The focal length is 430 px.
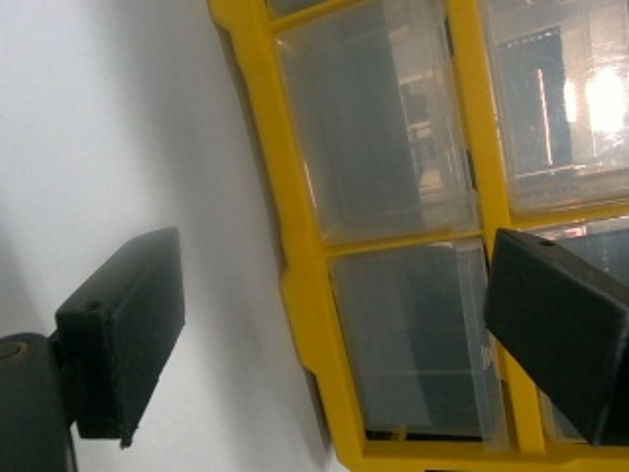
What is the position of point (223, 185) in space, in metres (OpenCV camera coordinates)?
(-0.043, -0.023, 0.196)

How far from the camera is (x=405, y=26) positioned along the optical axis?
199 millimetres

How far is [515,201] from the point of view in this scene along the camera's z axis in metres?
0.207

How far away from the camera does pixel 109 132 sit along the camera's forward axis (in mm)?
134

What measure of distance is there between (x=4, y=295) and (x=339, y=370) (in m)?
0.177

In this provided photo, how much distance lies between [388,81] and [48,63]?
14.4 cm

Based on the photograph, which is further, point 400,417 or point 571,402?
point 400,417

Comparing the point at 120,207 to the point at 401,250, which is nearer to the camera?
the point at 120,207

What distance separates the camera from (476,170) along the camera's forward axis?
201 millimetres

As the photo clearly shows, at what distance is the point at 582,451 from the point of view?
215 millimetres

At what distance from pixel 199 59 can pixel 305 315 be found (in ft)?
0.459

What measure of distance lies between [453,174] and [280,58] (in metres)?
0.103

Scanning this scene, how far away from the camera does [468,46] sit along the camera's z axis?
0.190m

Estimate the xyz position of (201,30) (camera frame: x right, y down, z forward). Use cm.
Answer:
(-5.3, -9.7, 19.8)

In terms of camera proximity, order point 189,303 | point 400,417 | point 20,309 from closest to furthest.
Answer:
point 20,309
point 189,303
point 400,417

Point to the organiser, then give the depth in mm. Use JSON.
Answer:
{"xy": [311, 295], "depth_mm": 231}

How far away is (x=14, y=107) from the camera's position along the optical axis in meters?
0.105

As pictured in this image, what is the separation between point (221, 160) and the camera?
0.651ft
